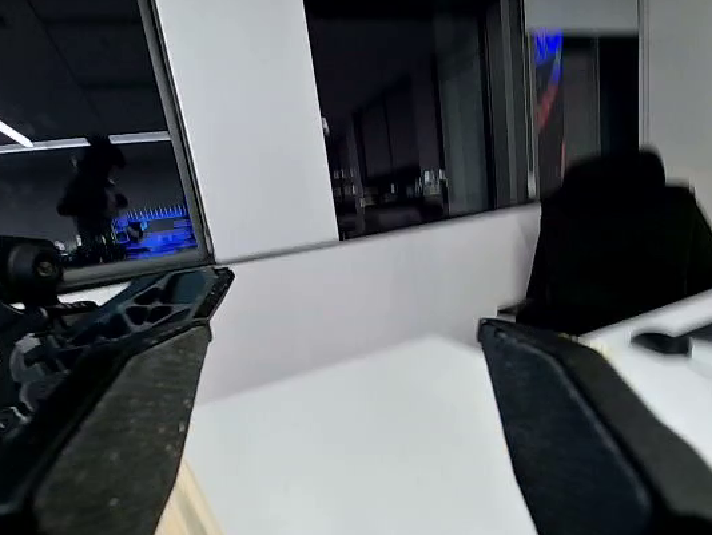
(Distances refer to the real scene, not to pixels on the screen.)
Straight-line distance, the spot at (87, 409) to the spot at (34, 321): 170 millimeters.
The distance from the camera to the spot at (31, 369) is 170 millimeters.
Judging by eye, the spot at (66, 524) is 52 millimeters from the camera.
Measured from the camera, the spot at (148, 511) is 69 millimeters away.
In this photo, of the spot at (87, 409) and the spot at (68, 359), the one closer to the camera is the spot at (87, 409).
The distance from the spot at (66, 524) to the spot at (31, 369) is 154 millimeters.
